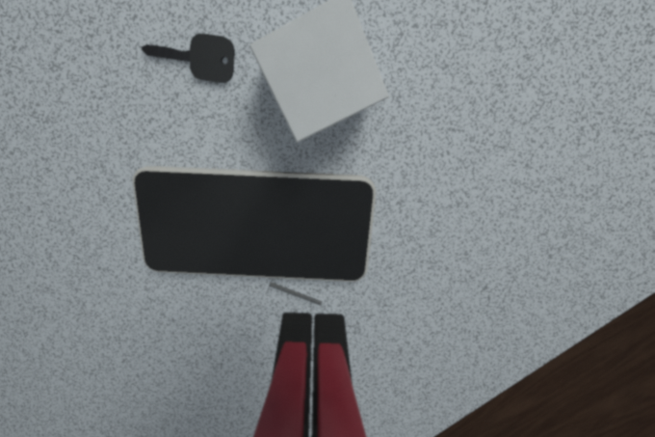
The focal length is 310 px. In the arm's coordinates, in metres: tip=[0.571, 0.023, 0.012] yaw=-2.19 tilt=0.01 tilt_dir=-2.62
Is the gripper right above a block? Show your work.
Block: pixel (320, 68)
Going straight down, the gripper lands at: (314, 209)
Gap right in the picture ~ 0.001 m
Gap up in the picture ~ 0.082 m
Picture right, in the arm's axes = (cos(yaw), sin(yaw)) = (cos(-2.19), sin(-2.19)) = (-0.580, -0.814)
Picture up, in the arm's axes = (-sin(yaw), cos(yaw)) = (0.814, -0.580)
Move = gap right * picture right + gap up * picture up = 0.001 * (-0.580, -0.814) + 0.082 * (0.814, -0.580) = (0.066, -0.048) m
Goal = tip + move = (0.571, 0.023) + (0.066, -0.048) = (0.637, -0.025) m
Length of the move = sqrt(0.066**2 + (-0.048)**2) = 0.082 m
Lined up (within 0.02 m)? 0.082 >= 0.02, so no
